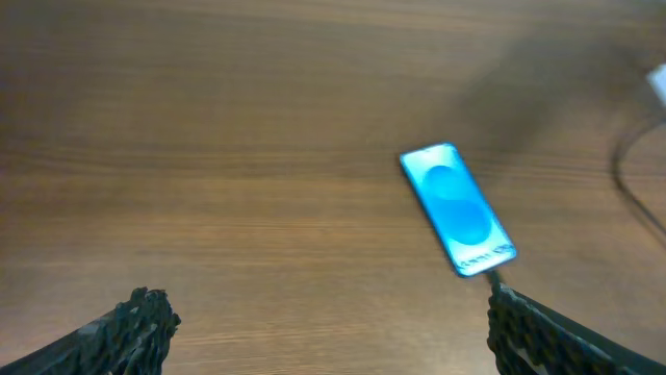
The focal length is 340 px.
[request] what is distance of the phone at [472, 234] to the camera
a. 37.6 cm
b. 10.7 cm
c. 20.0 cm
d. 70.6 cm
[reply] a.
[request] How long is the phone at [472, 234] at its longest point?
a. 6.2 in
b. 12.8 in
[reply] a.
